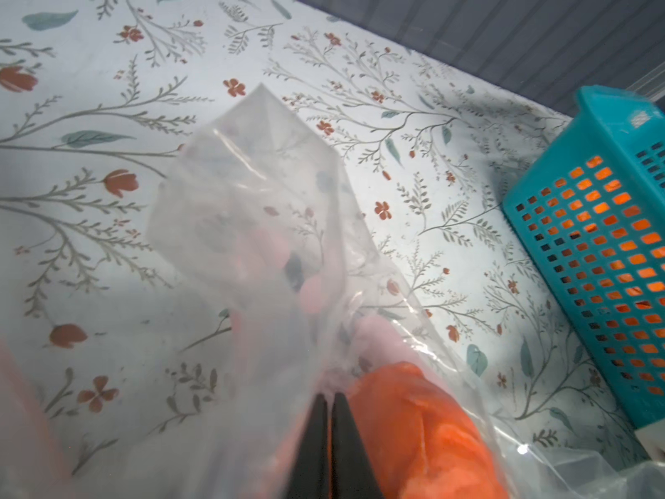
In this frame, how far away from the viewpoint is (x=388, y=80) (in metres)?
0.311

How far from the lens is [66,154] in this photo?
0.142 meters

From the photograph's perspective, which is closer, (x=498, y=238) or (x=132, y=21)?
(x=132, y=21)

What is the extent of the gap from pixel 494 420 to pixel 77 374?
233 millimetres

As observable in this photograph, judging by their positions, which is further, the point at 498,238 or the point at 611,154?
the point at 498,238

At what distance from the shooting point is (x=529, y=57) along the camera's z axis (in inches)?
18.38

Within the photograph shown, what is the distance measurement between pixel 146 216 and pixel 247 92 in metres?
0.121

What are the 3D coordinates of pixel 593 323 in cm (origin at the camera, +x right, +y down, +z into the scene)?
(23.2, 6.1, 25.2)

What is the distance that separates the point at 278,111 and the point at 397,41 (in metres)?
0.293

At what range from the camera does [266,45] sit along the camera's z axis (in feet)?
0.801

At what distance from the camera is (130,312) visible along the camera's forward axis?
5.02 inches

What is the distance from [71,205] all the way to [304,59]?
0.217 metres

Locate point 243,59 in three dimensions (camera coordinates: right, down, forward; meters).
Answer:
(-0.072, -0.143, 0.224)

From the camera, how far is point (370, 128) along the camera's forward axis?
0.262m

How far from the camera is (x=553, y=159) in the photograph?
24.3 cm

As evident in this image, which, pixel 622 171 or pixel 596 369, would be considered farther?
pixel 596 369

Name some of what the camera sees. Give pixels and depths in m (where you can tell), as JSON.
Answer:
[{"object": "orange", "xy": [417, 433]}, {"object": "teal basket", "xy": [619, 259], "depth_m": 0.223}]

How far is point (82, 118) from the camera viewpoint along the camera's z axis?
0.152 m
